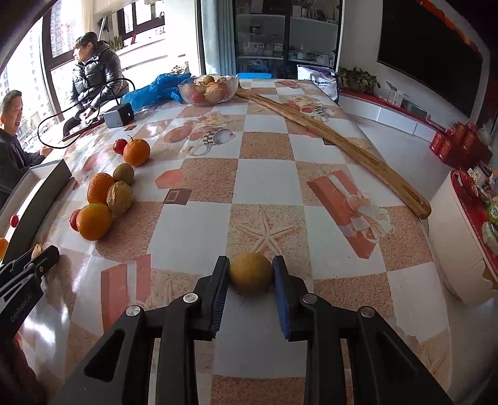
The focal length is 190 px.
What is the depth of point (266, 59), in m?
1.31
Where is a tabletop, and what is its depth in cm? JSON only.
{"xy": [268, 184], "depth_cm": 17.8}
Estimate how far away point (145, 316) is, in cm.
6.1
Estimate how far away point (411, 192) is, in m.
0.15
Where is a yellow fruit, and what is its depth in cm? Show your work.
Position in the image: (251, 273)
Endpoints: (251, 251), (251, 295)
Size in the image = 295 - 251 = 44 px
Actual size ≈ 2.5 cm
Depth = focal length × actual size / size in the image = 190 × 2.5 / 44 = 10.8 cm
